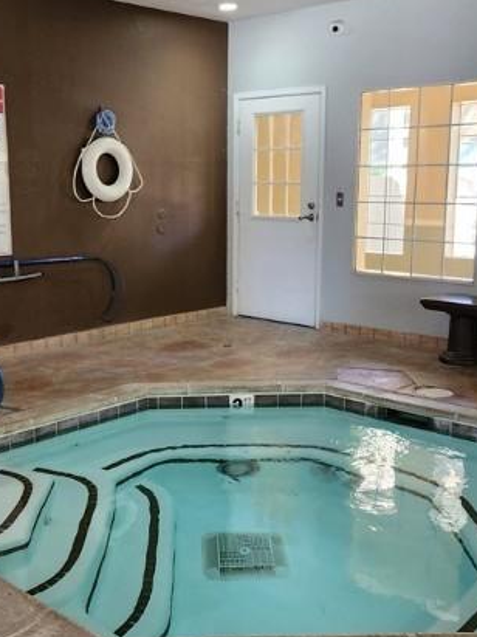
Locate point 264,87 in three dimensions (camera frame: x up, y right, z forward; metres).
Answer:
(2.00, 0.22, 6.55)

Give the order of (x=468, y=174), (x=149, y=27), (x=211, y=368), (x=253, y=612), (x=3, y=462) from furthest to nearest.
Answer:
(x=468, y=174)
(x=149, y=27)
(x=211, y=368)
(x=3, y=462)
(x=253, y=612)

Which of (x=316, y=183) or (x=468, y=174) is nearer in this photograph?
(x=316, y=183)

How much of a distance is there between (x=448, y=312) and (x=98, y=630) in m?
3.53

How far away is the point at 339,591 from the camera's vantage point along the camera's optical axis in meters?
2.86

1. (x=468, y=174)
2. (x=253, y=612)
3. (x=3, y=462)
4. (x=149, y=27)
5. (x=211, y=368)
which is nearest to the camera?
(x=253, y=612)

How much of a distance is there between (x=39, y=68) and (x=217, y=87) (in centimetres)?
187

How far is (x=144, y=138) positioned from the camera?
20.4 ft

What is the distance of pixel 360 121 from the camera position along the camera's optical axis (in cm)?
600

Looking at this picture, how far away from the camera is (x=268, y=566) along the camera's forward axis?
3031mm

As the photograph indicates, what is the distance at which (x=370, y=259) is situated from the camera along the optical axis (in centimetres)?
648

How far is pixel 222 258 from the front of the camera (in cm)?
703

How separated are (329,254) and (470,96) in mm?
3199

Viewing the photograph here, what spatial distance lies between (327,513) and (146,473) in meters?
0.99

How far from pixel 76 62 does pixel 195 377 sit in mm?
2587

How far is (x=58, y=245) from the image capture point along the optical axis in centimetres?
565

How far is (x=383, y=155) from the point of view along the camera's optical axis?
19.9 ft

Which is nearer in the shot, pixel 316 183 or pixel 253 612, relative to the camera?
pixel 253 612

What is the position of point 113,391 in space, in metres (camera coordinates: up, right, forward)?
(-0.44, -0.76, 4.53)

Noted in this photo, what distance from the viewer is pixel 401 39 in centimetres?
570

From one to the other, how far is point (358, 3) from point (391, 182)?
187cm

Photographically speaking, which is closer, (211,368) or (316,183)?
(211,368)

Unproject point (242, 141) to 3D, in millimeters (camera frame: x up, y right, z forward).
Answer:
(1588, 30, 6797)
